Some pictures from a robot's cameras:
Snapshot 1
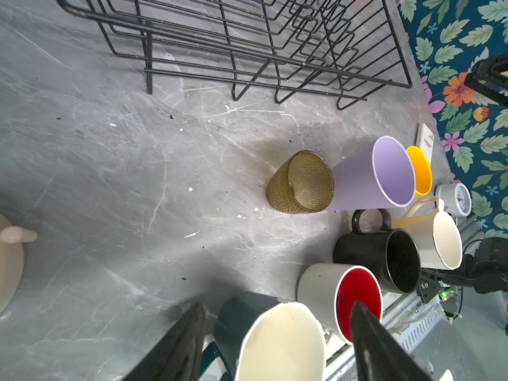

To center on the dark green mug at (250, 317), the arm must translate left.
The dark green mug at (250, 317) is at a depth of 17.5 centimetres.
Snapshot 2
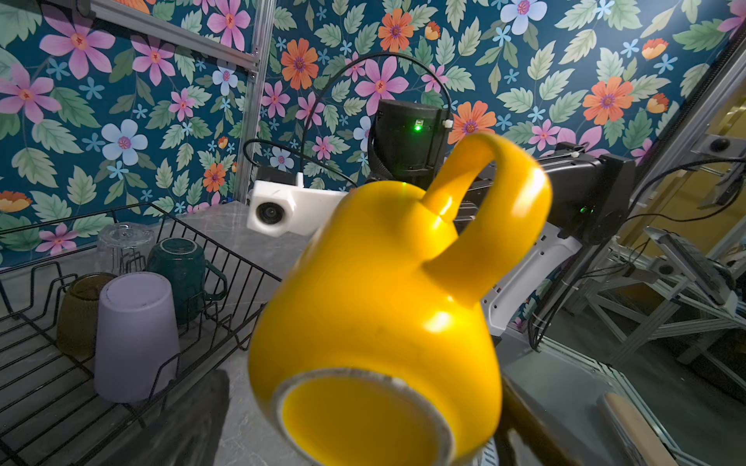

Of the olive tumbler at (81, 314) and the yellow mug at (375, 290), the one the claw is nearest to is the yellow mug.
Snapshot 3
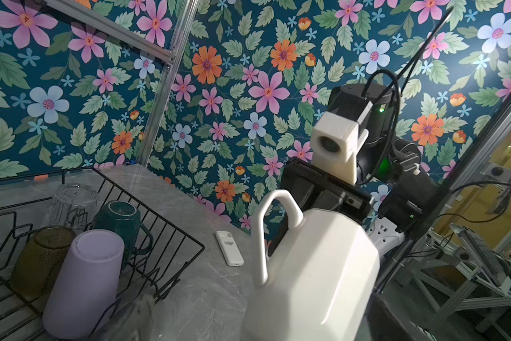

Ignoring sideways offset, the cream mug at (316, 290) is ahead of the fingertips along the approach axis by 3.7 centimetres.
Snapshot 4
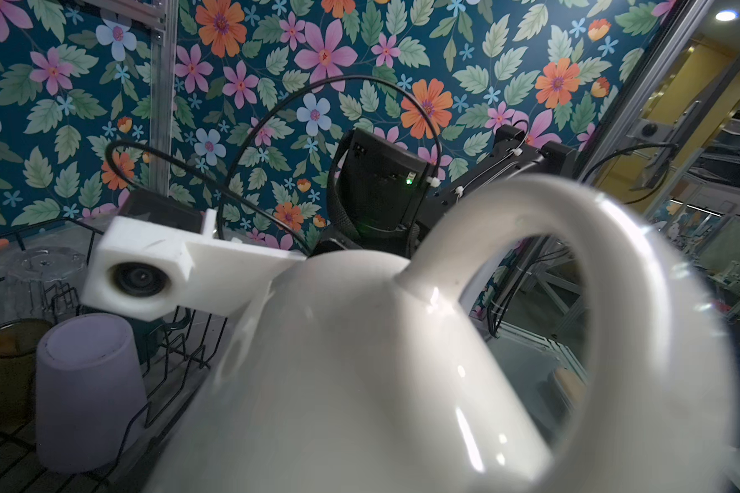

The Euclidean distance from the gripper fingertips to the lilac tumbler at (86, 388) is 28.5 centimetres.
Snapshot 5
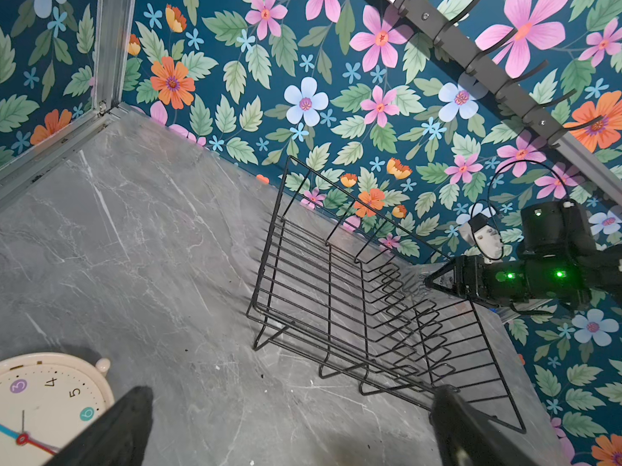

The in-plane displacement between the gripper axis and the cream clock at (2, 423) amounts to 22.6 centimetres to the left and 13.2 centimetres down.
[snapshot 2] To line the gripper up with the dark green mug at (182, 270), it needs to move 25.2 centimetres to the left.
